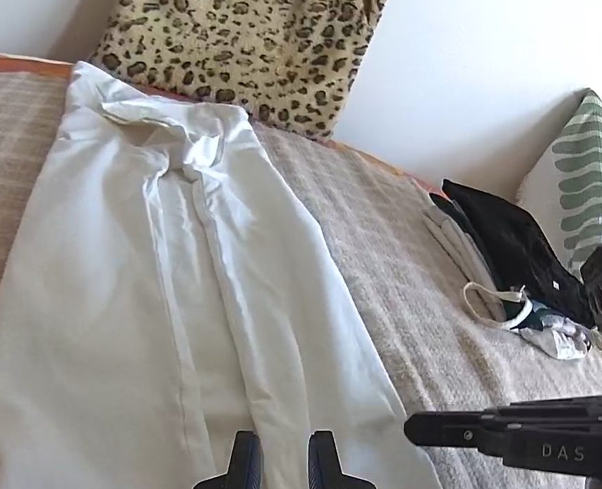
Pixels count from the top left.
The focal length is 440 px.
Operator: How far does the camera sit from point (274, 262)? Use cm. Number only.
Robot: 29.9
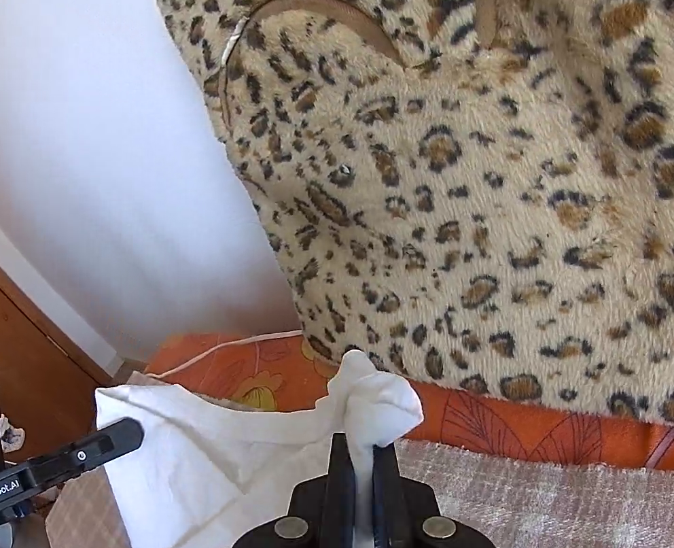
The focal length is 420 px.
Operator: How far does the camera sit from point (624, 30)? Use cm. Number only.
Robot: 10.6
